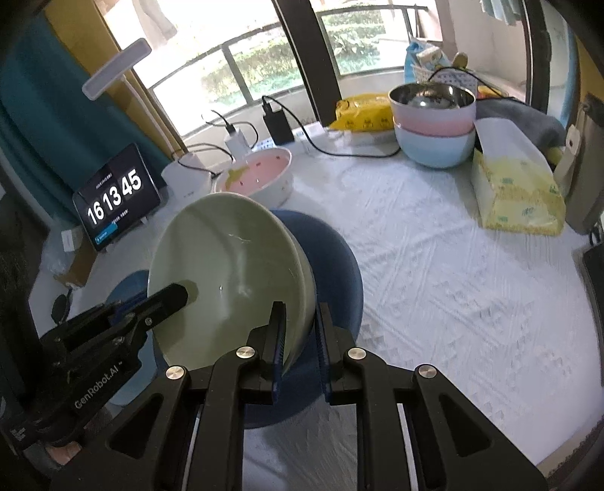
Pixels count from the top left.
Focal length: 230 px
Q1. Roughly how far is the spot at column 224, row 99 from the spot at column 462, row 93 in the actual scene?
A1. roughly 192.0cm

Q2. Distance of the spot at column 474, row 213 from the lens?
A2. roughly 21.0cm

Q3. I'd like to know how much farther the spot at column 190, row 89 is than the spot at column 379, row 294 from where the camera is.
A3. roughly 123.8cm

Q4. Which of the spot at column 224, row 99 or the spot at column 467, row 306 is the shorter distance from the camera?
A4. the spot at column 467, row 306

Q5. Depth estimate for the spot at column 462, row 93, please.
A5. roughly 19.7cm

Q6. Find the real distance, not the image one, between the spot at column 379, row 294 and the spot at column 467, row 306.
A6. roughly 8.5cm

